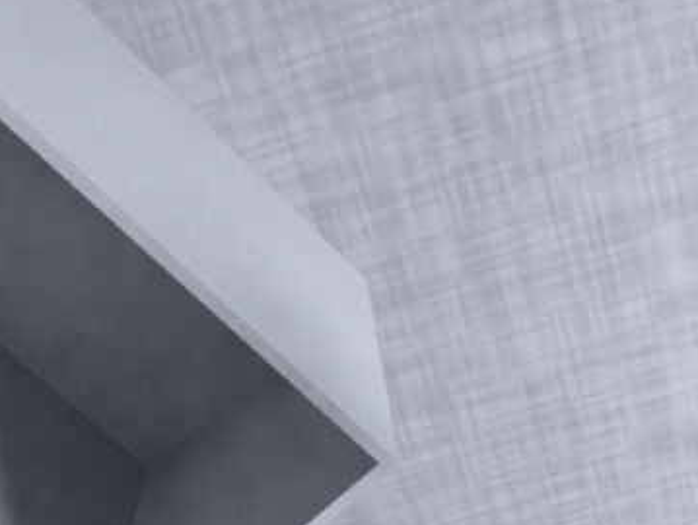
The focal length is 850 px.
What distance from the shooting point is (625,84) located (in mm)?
203

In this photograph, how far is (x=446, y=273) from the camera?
0.712ft

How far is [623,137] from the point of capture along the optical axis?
0.681 feet

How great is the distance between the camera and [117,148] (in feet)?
0.456

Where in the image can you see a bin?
[26, 331]

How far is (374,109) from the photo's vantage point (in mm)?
202

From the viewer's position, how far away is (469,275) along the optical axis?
218mm
